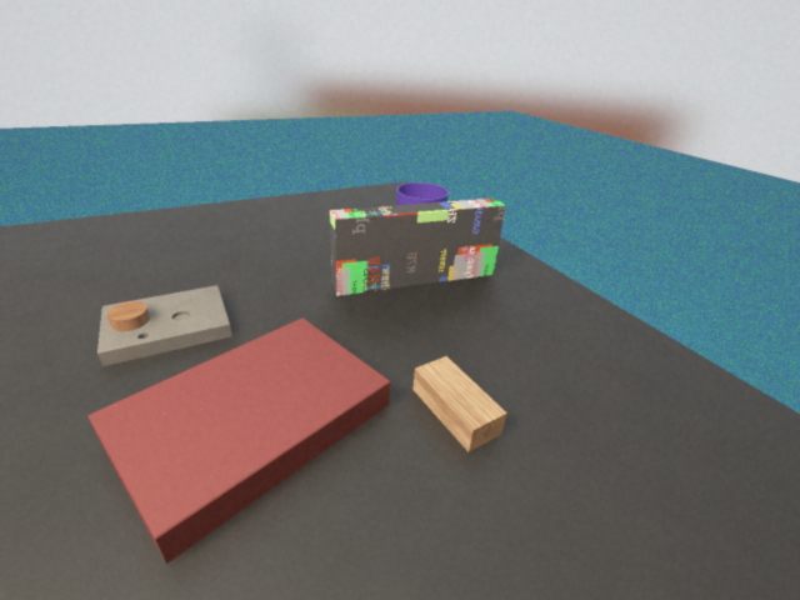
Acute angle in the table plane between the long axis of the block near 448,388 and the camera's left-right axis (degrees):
58
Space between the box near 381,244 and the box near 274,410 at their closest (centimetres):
8.4
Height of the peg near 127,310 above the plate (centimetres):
1.2
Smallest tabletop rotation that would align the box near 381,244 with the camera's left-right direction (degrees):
20
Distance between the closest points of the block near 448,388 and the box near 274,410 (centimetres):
2.7
